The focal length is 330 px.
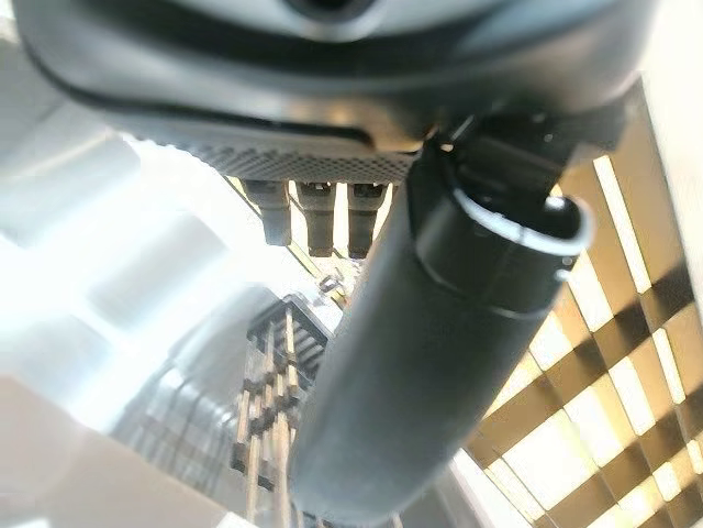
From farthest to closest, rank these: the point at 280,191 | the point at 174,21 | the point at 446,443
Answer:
the point at 280,191, the point at 446,443, the point at 174,21

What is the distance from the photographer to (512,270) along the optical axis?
0.168 ft

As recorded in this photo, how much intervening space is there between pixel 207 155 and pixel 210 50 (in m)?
0.028

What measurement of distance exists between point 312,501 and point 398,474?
0.029 m

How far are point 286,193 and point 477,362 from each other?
100 millimetres

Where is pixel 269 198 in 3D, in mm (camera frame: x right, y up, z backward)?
(-38, 32, -134)

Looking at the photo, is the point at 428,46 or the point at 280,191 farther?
the point at 280,191

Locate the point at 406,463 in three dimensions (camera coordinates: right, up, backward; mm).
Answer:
(9, -42, -76)

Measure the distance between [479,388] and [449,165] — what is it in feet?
0.137

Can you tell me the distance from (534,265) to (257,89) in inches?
1.85

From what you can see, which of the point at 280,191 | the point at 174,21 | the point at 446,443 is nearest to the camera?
the point at 174,21

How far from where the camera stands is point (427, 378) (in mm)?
64

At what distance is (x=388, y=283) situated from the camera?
0.062m

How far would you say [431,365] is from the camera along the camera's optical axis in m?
0.063

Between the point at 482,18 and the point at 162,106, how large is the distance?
46 mm

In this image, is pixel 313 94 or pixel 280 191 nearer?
pixel 313 94

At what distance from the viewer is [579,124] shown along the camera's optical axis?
0.050 metres

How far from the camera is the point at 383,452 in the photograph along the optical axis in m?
0.076

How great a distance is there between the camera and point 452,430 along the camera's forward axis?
0.071 metres

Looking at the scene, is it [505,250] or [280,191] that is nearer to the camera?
[505,250]

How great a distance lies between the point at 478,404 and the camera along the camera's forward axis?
0.068m

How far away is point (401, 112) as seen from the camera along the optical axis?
5.0 centimetres

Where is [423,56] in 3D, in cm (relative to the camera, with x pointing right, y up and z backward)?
(0.7, 2.8, -4.2)
